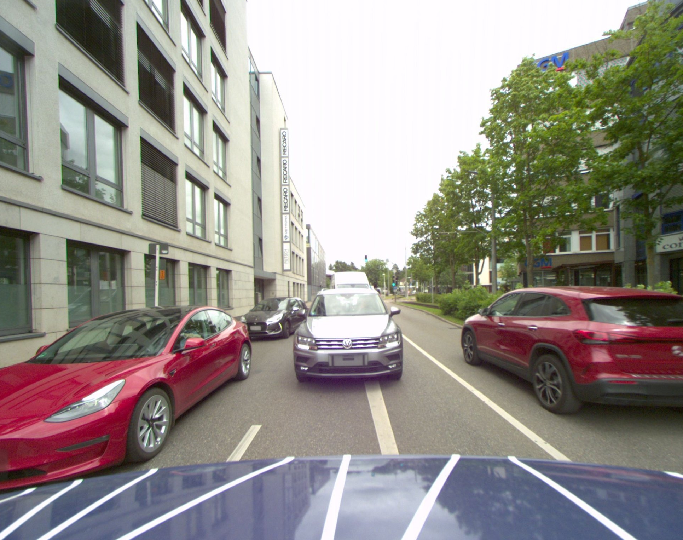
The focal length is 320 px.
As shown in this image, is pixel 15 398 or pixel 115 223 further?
pixel 115 223

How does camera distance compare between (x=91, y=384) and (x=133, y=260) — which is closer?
(x=91, y=384)

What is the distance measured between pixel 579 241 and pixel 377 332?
2905 centimetres

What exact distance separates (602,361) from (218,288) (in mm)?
15404

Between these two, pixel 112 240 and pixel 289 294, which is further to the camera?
pixel 289 294

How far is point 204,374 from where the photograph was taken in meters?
4.30

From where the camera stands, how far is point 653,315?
9.32 feet

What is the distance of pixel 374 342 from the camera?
16.2 feet

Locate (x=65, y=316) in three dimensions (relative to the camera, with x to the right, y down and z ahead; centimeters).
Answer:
(-607, 105, 715)

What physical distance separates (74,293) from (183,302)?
4.43m

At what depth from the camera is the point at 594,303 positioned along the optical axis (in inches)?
139

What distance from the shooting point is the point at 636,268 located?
62.7 feet

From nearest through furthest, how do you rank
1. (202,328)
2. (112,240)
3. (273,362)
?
1. (202,328)
2. (273,362)
3. (112,240)

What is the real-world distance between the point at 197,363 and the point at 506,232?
24562mm

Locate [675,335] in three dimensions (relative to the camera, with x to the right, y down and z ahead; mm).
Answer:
(2843, 562, 2652)

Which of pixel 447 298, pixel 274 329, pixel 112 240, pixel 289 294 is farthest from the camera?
pixel 289 294

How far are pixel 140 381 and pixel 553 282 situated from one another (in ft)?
106

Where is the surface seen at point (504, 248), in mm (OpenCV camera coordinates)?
(11427, -1452, 22504)

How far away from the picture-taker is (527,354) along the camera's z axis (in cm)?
437

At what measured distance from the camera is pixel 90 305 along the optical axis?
26.2 feet

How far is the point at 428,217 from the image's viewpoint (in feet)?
133

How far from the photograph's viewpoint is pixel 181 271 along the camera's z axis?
39.2 feet

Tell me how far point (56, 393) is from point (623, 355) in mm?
5292
